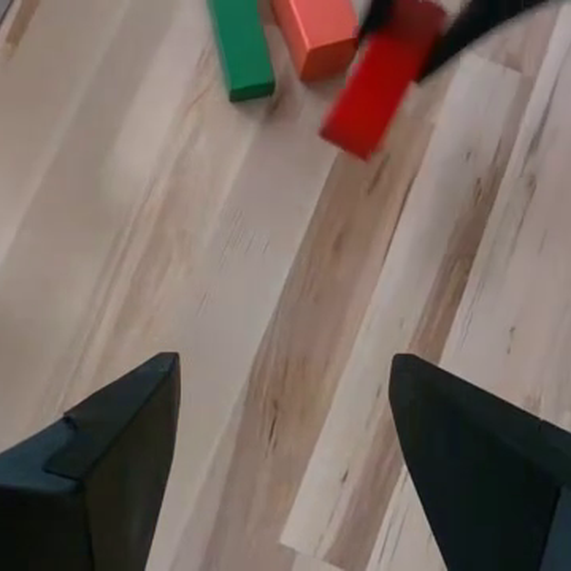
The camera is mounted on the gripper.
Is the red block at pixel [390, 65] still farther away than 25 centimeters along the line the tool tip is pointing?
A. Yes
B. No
B.
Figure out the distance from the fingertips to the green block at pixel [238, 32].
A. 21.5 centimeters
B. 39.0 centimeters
A.
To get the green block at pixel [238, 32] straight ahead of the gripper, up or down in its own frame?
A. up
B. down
A.
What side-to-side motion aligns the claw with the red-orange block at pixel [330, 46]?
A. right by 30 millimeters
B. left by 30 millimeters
A.
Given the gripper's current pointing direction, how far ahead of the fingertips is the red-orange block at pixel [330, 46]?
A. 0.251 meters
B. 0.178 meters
B.
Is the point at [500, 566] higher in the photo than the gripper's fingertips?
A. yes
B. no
B.
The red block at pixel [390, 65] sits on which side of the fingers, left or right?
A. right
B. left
A.
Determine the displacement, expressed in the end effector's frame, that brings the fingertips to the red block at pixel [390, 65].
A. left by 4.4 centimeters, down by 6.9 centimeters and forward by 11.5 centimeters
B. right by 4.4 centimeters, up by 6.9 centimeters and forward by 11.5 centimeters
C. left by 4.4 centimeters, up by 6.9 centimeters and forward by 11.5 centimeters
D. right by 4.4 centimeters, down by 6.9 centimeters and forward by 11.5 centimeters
B.
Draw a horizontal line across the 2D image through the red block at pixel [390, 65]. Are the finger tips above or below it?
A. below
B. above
A.
